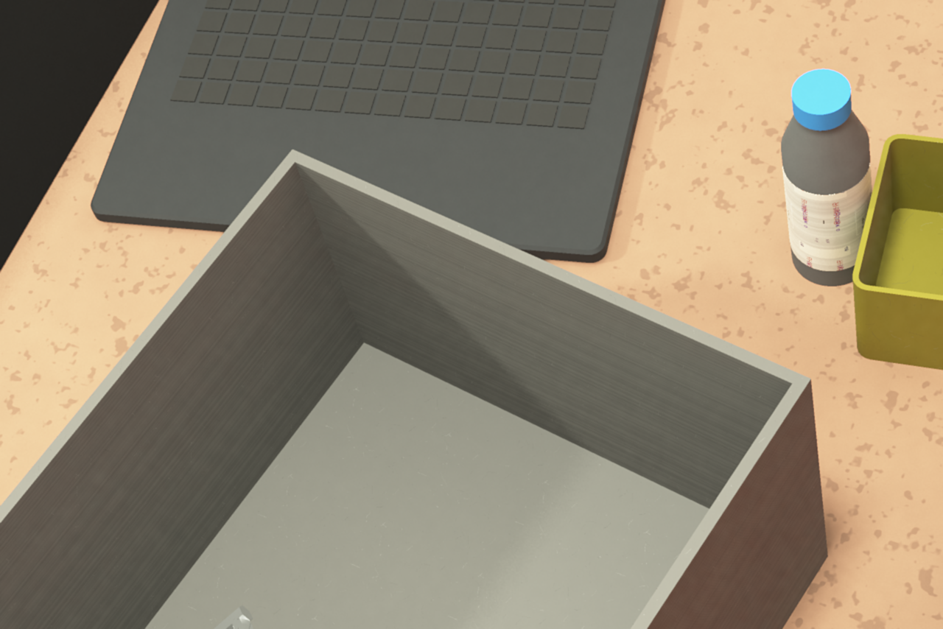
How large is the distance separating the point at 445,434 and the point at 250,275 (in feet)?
0.512

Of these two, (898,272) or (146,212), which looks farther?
(146,212)

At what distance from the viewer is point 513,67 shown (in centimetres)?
137.5

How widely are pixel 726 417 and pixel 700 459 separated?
0.059 m

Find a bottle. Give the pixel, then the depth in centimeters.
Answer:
(825, 178), 118.1 centimeters

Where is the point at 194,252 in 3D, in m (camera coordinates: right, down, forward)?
(-0.165, -0.037, 1.353)

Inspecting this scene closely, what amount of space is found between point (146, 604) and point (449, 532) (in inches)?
6.47

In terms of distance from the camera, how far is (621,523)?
1197 millimetres

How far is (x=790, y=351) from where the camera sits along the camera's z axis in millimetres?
1242

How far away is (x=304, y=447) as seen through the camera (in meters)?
1.258

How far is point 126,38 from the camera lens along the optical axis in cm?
166.3

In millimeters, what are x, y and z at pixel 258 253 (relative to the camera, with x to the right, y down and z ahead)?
(-109, -31, 1160)

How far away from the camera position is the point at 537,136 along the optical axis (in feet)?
4.404

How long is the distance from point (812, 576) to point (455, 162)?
13.47 inches

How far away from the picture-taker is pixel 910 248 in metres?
1.263

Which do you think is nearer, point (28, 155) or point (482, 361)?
point (482, 361)

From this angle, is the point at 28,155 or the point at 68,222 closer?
the point at 68,222

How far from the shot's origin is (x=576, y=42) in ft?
4.523
